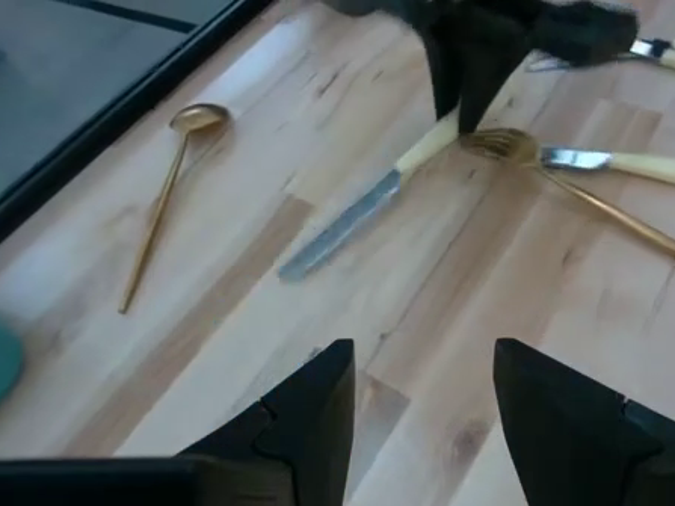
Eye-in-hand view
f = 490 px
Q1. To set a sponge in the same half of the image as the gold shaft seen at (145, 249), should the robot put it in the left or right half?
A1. left

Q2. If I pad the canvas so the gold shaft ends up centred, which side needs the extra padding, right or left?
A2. left

